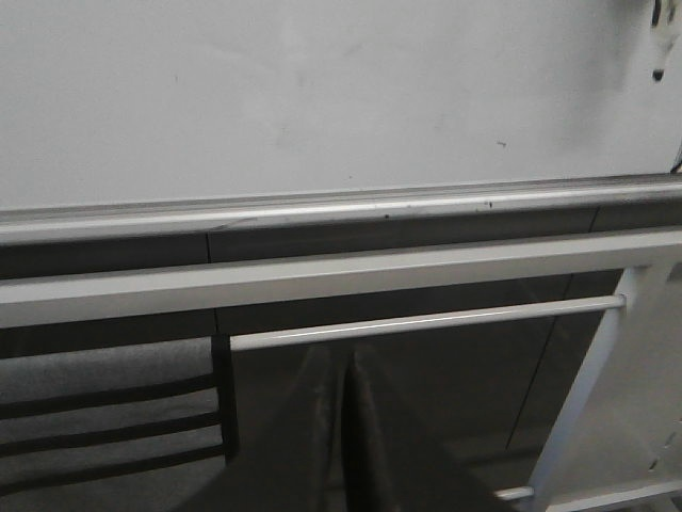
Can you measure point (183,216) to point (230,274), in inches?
1.8 in
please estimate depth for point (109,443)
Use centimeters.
34.2 cm
